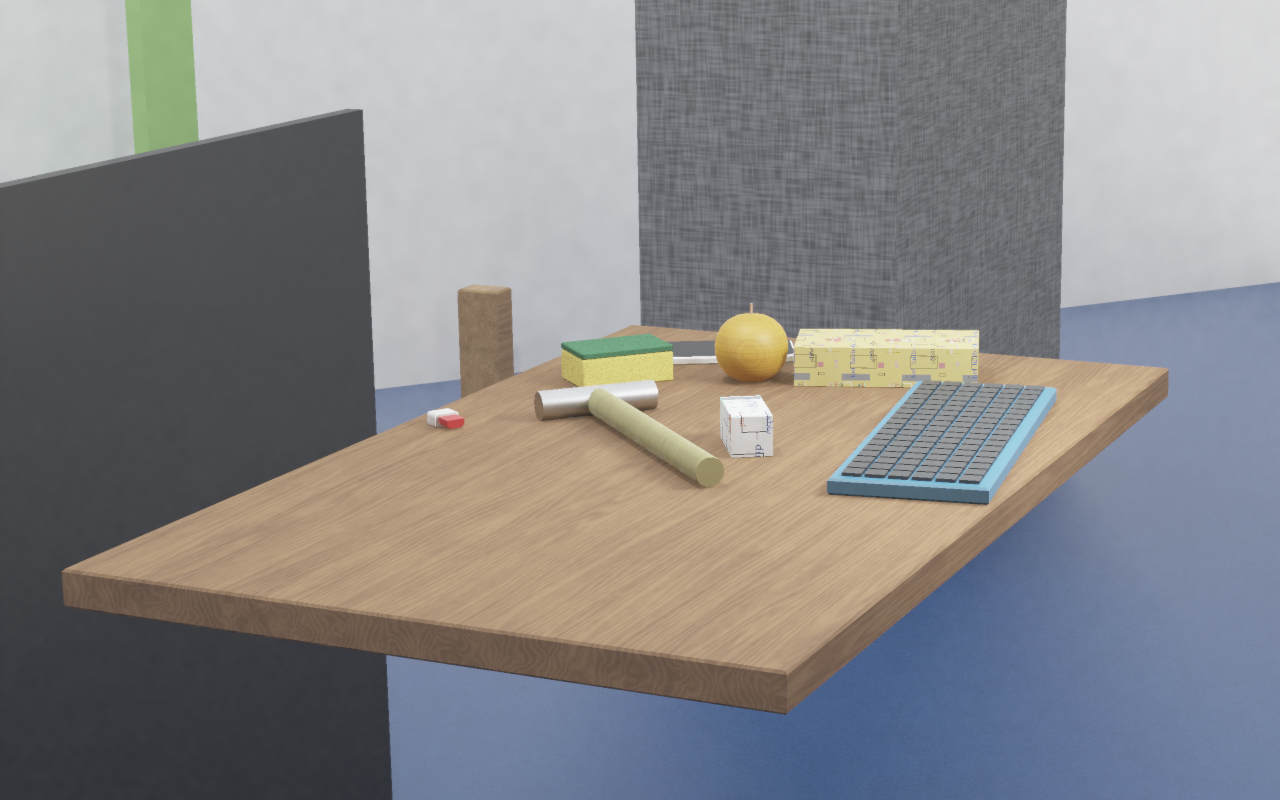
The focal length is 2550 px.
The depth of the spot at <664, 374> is 2.4 m.
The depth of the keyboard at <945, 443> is 2.1 m.
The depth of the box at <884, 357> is 2.4 m.
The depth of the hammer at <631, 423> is 2.2 m.
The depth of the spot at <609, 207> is 5.4 m.
